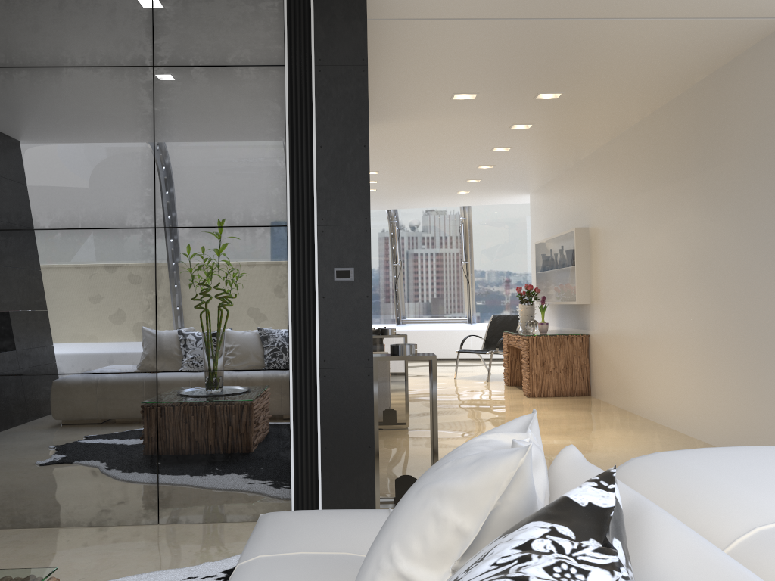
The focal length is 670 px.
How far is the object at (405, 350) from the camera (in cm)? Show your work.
Edges: (390, 350), (417, 349)
True span ≈ 15.2 cm
Apparent span = sqrt((417 - 390)^2 + (350 - 349)^2) = 27 px
Depth = focal length * true span / apparent span = 670 * 15.2 / 27 = 377.2 cm
